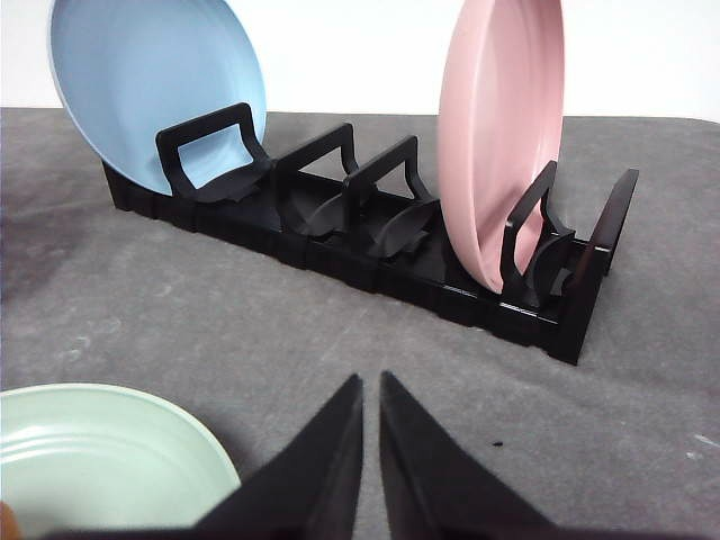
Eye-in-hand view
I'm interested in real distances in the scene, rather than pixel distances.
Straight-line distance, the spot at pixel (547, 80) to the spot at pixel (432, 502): 38.0 cm.
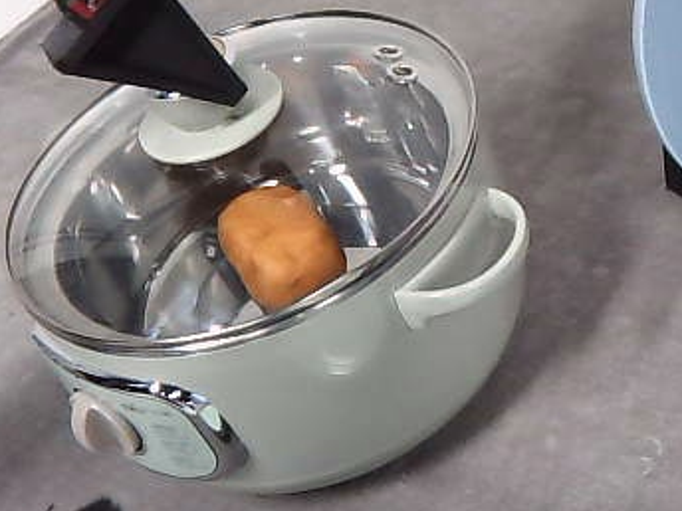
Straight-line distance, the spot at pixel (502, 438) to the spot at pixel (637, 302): 11.2 cm.
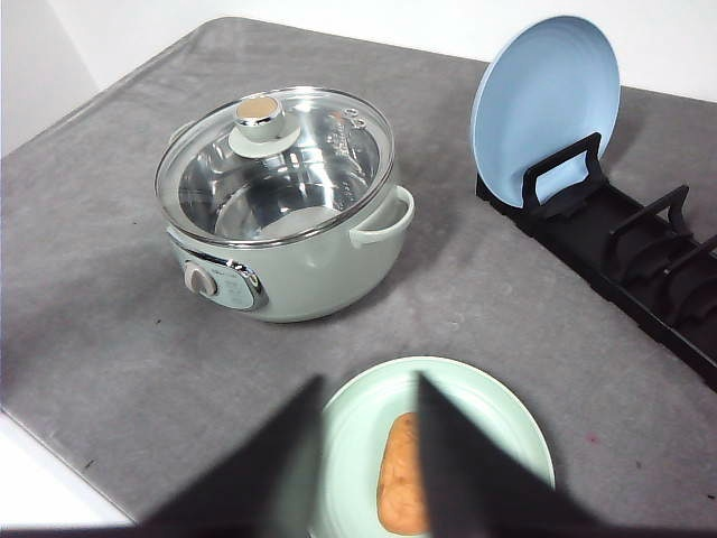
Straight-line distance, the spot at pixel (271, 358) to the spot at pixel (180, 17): 95.5 cm.
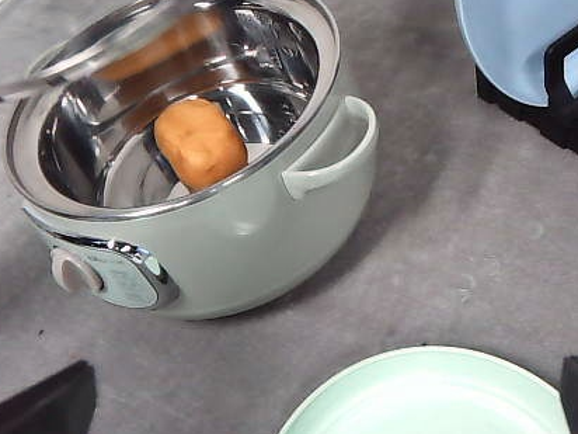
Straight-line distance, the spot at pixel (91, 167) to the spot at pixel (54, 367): 15.2 cm.
